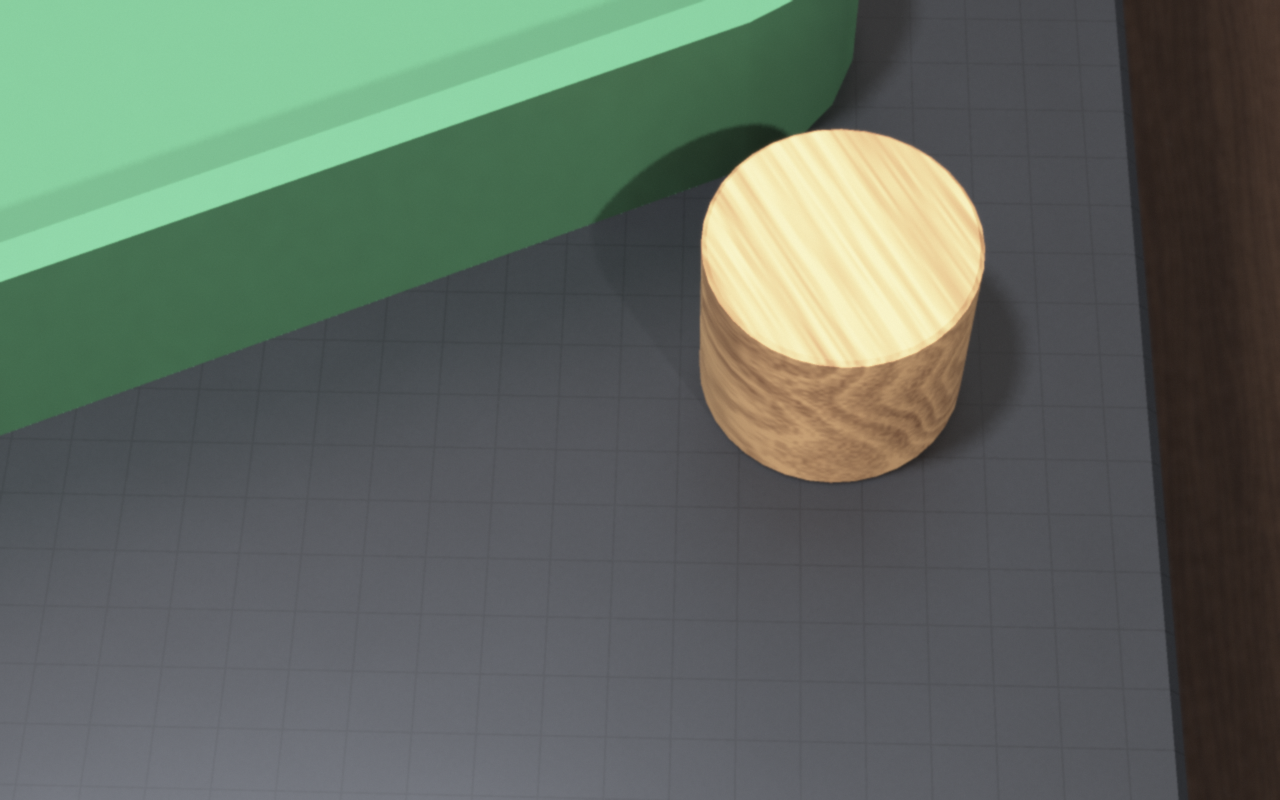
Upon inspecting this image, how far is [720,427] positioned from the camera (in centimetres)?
43.2

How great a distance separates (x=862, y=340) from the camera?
0.39m

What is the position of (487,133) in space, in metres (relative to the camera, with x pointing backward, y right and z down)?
(-0.416, -0.026, -0.045)

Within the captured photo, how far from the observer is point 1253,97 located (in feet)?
4.25

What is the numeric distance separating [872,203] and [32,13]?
174mm

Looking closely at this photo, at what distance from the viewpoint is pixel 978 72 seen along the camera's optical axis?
468mm

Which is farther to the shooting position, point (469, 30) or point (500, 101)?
point (469, 30)

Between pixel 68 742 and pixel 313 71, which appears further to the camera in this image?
pixel 313 71

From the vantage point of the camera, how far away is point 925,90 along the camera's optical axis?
1.530 feet

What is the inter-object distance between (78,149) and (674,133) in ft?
0.37

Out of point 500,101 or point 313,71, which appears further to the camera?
point 313,71

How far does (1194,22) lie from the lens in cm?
132.0

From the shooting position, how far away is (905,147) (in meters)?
0.41

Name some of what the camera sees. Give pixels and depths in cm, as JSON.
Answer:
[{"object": "cylinder", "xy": [837, 303], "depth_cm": 39.6}]

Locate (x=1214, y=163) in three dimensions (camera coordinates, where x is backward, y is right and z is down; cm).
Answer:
(-127.6, 29.6, -12.2)

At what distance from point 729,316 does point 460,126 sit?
0.06m

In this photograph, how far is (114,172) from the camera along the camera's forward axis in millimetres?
456

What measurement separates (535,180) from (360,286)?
3.7cm
